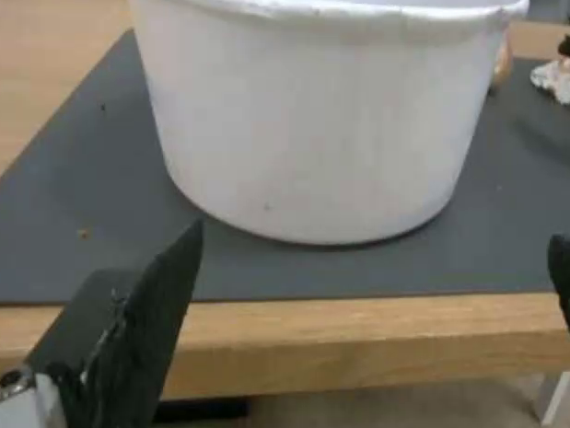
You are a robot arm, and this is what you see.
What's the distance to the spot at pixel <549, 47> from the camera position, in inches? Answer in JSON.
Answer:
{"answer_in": 25}
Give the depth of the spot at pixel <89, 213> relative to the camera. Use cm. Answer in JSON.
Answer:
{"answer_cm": 25}
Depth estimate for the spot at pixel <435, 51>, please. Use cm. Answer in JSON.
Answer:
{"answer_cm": 18}
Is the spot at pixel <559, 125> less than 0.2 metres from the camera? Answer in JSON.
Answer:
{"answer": false}
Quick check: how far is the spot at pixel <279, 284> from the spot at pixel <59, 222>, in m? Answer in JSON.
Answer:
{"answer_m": 0.12}
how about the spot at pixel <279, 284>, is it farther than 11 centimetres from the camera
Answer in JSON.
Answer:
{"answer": true}
